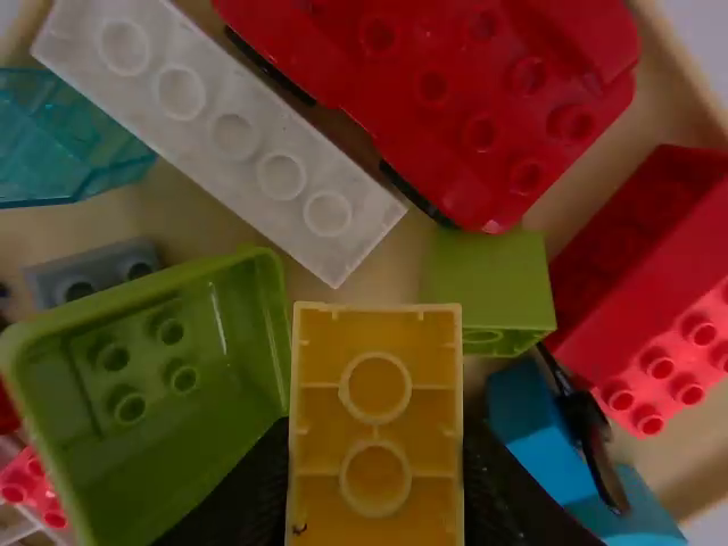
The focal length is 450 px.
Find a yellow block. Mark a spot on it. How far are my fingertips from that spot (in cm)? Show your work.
Where the fingertips would meet: at (376, 438), depth ≈ 9.5 cm
Yellow block: at (375, 424), depth ≈ 8.0 cm
Forward = object depth − fingertip depth = 8.0 − 9.5 = -1.5 cm
Right of the fingertips ≈ 0.0 cm
Down from the fingertips ≈ -0.8 cm
Straight-line distance = √(forward² + right² + down²) = √((-1.5)² + 0.0² + (-0.8)²) = 1.7 cm
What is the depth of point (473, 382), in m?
0.16
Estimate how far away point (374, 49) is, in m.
0.10
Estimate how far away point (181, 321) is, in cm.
12.0
